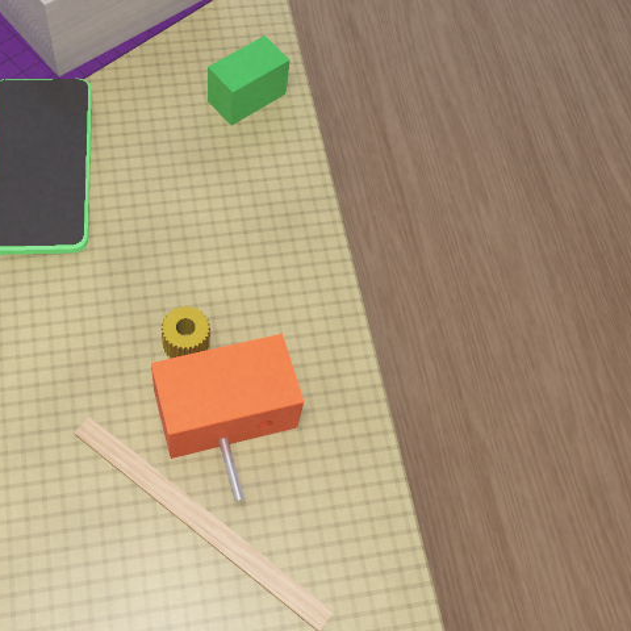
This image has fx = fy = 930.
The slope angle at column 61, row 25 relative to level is 90°.
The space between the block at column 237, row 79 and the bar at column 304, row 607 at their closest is 238 millimetres.
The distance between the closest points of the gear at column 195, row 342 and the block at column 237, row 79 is 159 millimetres.
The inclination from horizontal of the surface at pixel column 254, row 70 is 1°.
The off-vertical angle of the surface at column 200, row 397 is 90°.
